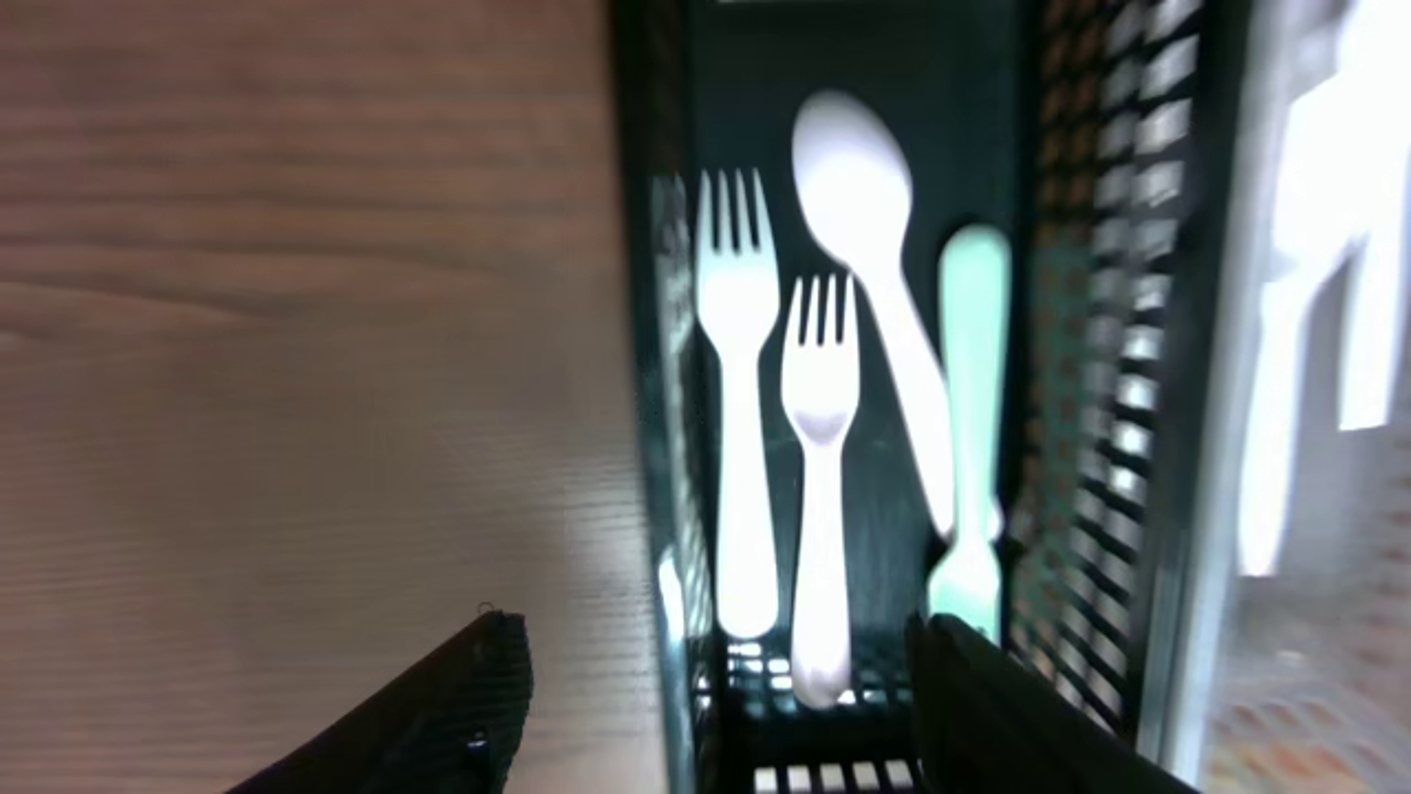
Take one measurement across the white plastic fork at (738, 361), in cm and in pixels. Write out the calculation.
Physical span ≈ 15.8 cm
Edge pixels: (738, 173), (738, 636)
Span in pixels = 636 - 173 = 463 px
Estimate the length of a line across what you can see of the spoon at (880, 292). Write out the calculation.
Physical span ≈ 14.9 cm
Edge pixels: (830, 92), (942, 537)
Span in pixels = sqrt((942 - 830)^2 + (537 - 92)^2) = 459 px
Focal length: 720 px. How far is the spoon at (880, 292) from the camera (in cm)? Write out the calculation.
Depth = focal length * physical span / span in pixels = 720 * 14.9 / 459 = 23.4 cm
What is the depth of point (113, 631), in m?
0.26
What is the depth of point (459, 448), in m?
0.24
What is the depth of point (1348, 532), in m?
0.26
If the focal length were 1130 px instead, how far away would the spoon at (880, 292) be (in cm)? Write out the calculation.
Depth = focal length * physical span / span in pixels = 1130 * 14.9 / 459 = 36.7 cm
